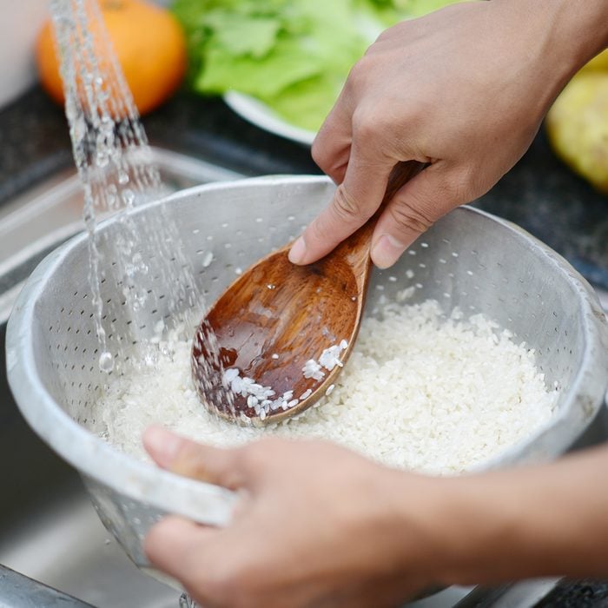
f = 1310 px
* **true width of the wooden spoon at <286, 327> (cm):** 6
